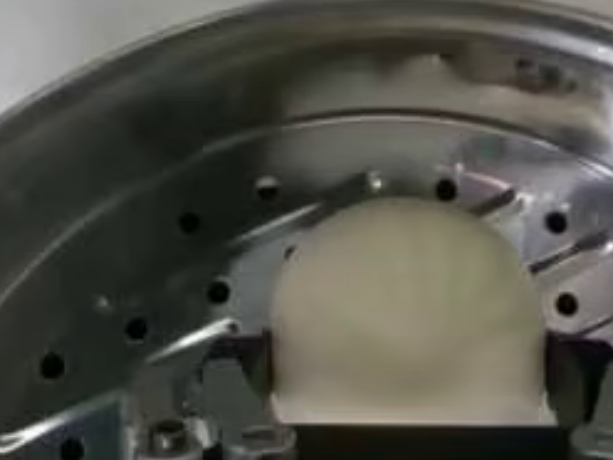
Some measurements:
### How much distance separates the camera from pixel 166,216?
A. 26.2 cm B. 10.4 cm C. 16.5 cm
A

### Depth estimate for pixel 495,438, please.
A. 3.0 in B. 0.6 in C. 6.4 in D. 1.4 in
C

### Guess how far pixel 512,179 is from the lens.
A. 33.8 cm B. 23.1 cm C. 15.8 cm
B

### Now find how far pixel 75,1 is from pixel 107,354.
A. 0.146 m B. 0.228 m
B

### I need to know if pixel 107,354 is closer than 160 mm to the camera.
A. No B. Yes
A

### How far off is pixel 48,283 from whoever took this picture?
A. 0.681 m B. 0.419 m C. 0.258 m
C

